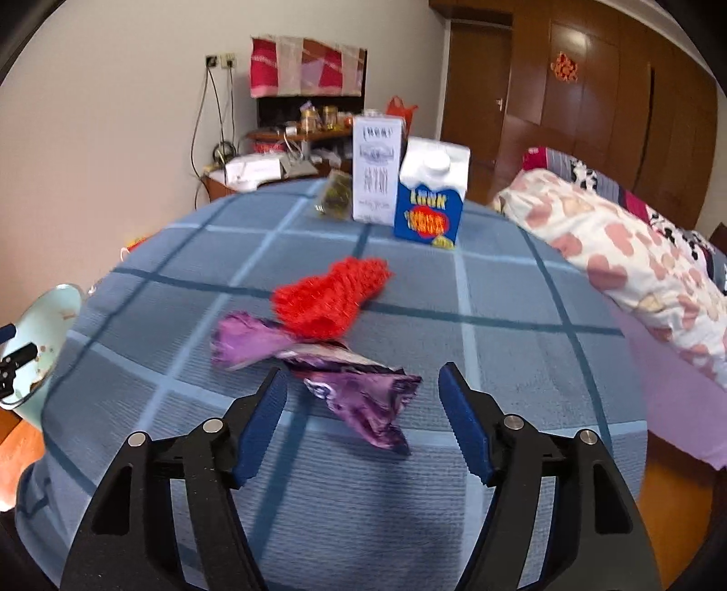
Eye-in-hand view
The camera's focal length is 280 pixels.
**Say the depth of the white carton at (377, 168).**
~29 centimetres

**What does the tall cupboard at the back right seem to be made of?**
It seems to be made of brown wood.

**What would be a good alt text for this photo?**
A two-fingered black and blue gripper faces a table with a blue checked cloth, holding crumpled purple and red items and two cartons, in a room with a bed.

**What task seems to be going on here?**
The gripper seems to be reaching toward the crumpled items on the table, perhaps to pick one up or tidy them.

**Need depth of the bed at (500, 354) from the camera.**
~19 centimetres

